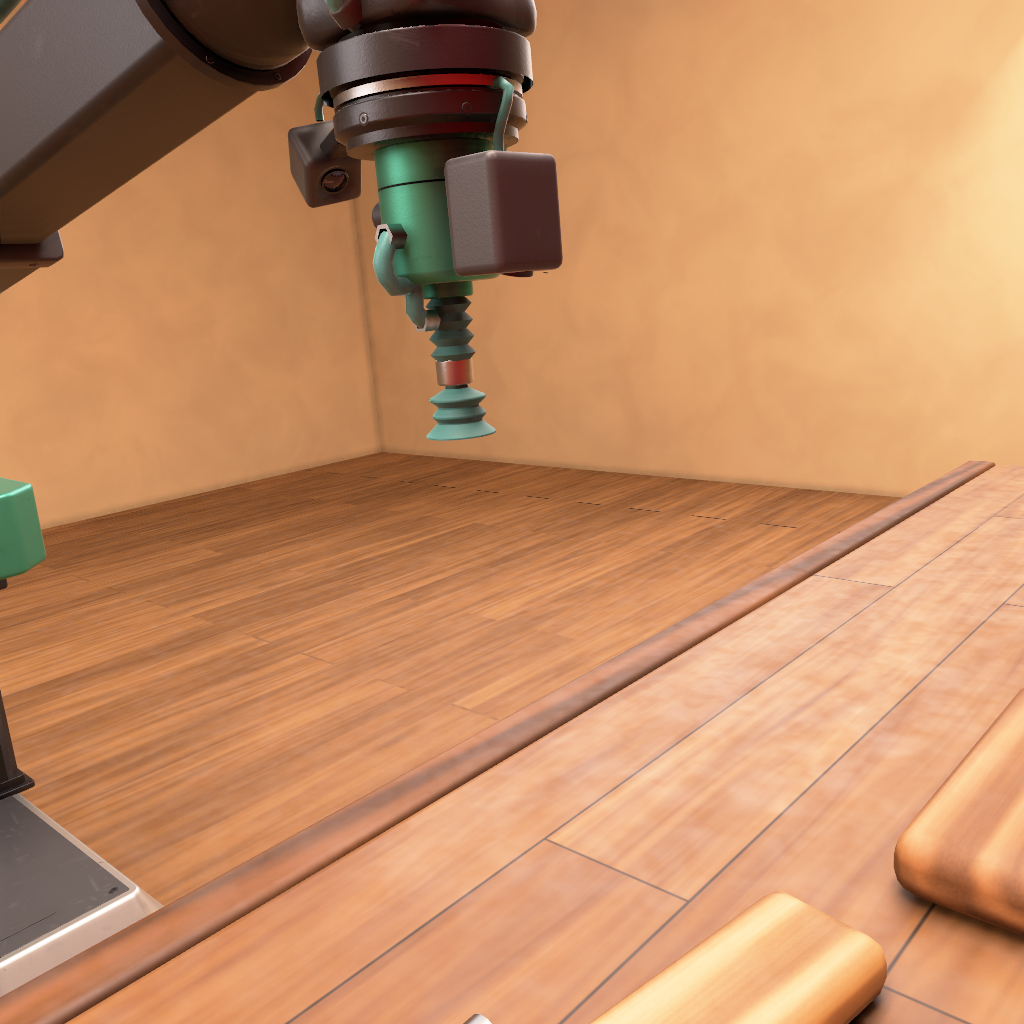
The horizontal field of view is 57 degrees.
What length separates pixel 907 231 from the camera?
3.295m

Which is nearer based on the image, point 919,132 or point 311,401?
point 919,132

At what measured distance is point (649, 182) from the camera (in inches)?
155.11

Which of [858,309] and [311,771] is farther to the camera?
[858,309]

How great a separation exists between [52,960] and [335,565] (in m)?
2.262

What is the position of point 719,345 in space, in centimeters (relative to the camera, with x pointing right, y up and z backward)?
(85.5, 68.6, -388.8)

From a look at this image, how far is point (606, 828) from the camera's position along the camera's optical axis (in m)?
0.796

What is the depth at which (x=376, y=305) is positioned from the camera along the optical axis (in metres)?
5.279

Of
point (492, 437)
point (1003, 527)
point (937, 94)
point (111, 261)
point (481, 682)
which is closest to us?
point (1003, 527)

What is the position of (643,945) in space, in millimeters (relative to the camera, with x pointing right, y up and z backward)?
(91, -300, -653)

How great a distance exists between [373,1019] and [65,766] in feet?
5.092

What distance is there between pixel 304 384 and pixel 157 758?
3.425 m

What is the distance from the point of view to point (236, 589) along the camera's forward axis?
9.951ft

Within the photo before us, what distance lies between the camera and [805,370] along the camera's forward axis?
12.010 feet

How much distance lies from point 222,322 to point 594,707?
13.626 ft

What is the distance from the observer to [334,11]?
0.280 meters

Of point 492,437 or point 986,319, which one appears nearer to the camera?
point 986,319

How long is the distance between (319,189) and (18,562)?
0.796 metres

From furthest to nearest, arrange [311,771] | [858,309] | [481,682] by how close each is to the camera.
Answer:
[858,309], [481,682], [311,771]

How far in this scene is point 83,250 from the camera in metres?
4.180

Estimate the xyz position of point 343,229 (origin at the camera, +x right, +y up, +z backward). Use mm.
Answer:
(-926, 1553, -5188)

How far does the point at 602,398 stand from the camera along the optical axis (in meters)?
4.356

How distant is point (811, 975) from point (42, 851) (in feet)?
3.146
